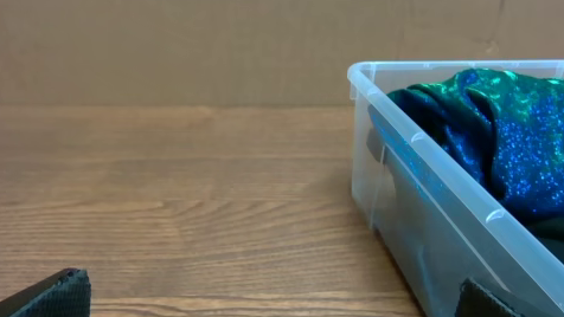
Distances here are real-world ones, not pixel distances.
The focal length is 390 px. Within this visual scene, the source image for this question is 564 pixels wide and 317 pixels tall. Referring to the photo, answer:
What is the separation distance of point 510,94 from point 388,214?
13.2 centimetres

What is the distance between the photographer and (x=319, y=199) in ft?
1.346

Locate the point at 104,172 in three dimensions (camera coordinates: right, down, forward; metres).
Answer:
(-0.204, 0.016, 0.438)

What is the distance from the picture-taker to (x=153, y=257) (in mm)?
327

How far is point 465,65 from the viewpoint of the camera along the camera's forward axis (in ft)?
1.300

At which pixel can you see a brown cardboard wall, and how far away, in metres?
(188, 13), 0.544 metres

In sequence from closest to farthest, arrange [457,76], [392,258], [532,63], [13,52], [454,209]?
[454,209], [457,76], [392,258], [532,63], [13,52]

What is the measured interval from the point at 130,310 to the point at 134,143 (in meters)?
0.265

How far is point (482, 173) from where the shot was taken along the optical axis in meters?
0.247

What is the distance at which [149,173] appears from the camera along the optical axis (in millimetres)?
439

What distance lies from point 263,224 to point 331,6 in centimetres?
35.0

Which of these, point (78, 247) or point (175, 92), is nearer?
point (78, 247)

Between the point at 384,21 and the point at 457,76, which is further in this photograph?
the point at 384,21

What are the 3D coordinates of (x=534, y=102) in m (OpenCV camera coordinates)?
(0.175, -0.039, 0.268)

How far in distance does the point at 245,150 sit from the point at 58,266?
248mm

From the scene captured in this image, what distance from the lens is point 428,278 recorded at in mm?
274

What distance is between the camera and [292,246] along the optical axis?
346mm

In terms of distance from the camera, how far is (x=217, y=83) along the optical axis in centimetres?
59.8
